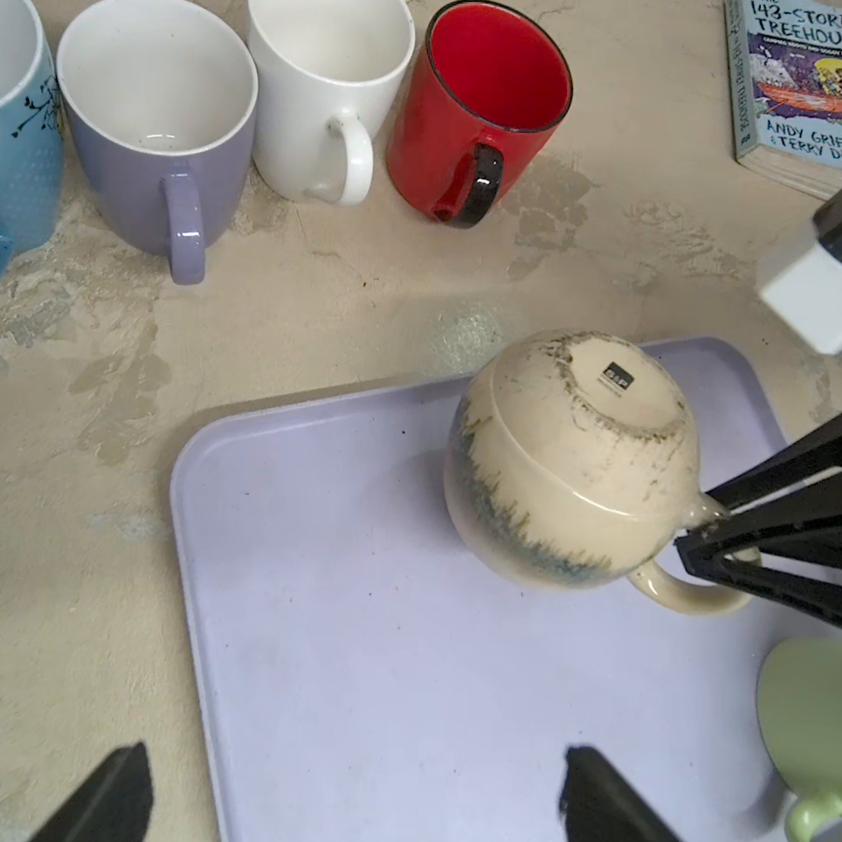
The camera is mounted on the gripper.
(1) If this shot were displayed unmirrored, unlike a selfie preview, is the cream mug at (x=574, y=495) on the right or left of the white mug at (x=329, y=15)?
Solution: Right.
(2) If a sensor reports each object's distance from the lens in meters, which reading would be higher, the white mug at (x=329, y=15) or the cream mug at (x=574, y=495)?
Solution: The white mug.
(3) If you widened the canvas to add room next to the white mug at (x=329, y=15) on the side away from the red mug at (x=480, y=76), which edge would you extend, right or left?
Solution: Left.
(4) If a marble started at the cream mug at (x=574, y=495) and rolled straight toward the left edge of the photo, would it cross the photo's centre line?
Solution: Yes.
